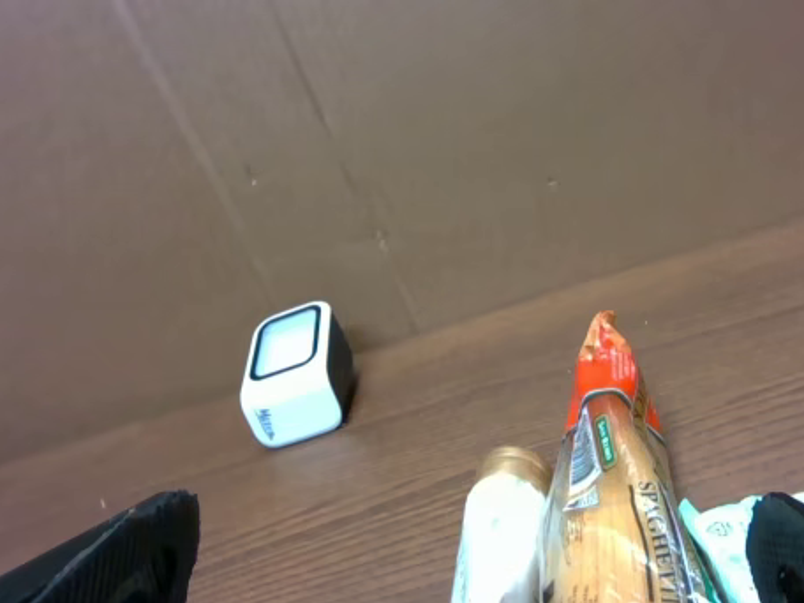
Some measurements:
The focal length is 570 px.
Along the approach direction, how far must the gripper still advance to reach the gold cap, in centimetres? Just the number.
19.9

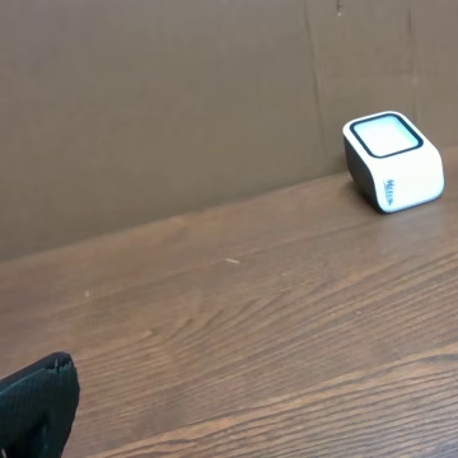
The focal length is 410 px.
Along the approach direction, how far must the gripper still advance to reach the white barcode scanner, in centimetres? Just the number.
40.9

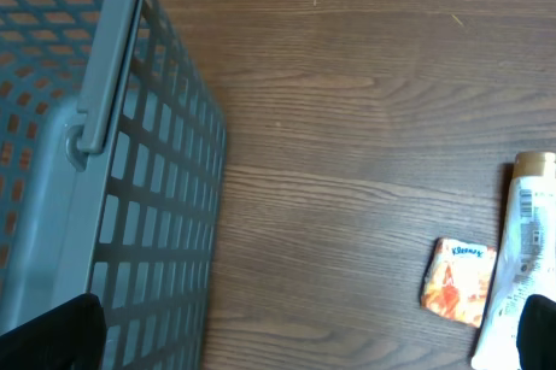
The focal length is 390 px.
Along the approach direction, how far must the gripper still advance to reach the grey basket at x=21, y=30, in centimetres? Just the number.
32.5

